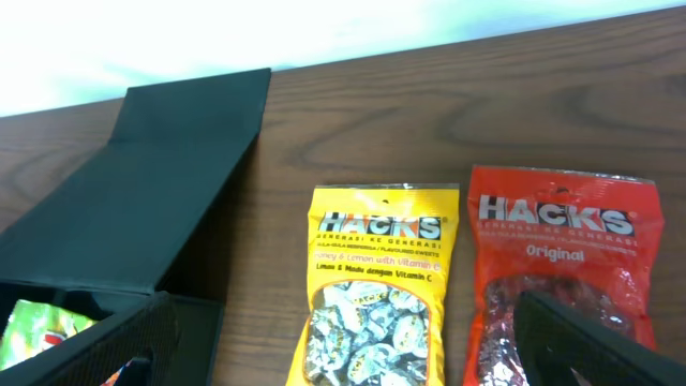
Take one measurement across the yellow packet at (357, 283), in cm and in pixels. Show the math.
Physical size ≈ 9.3 cm
Opposite edges: (308, 279), (444, 291)
Size in pixels = √((444 - 308)² + (291 - 279)²) = 137 px
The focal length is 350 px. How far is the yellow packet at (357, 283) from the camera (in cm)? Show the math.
Distance from the camera = focal length · physical size / size in pixels = 350 · 9.3 / 137 = 23.8 cm
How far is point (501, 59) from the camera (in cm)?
30.1
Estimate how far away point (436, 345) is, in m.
0.217
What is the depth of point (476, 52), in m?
0.311
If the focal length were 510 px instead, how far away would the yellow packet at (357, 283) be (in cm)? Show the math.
Distance from the camera = focal length · physical size / size in pixels = 510 · 9.3 / 137 = 34.6 cm
